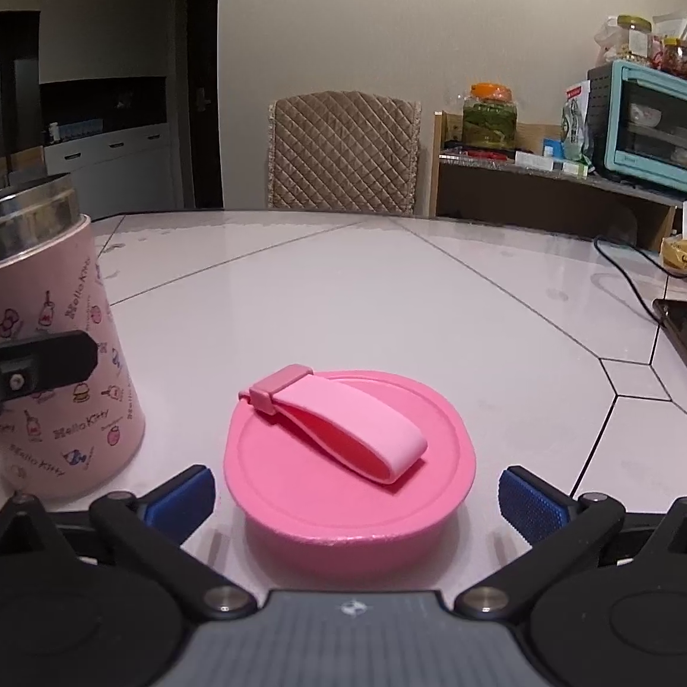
- To grasp the thin pink strap at (375, 441), what opening width is needed? Answer in a sentence.
- A gripper closing on the thin pink strap at (375, 441) needs an opening of about 2.4 cm.
- What's the z-distance of the thin pink strap at (375, 441) from the camera? Answer in a sentence.
- In this image, the depth of the thin pink strap at (375, 441) is roughly 14.0 cm.
- For the log: distance between the green-filled jar at (490, 114) and the thin pink strap at (375, 441)? Answer in a sentence.
- In the real scene, the green-filled jar at (490, 114) and the thin pink strap at (375, 441) are separated by 111.3 cm, point to point.
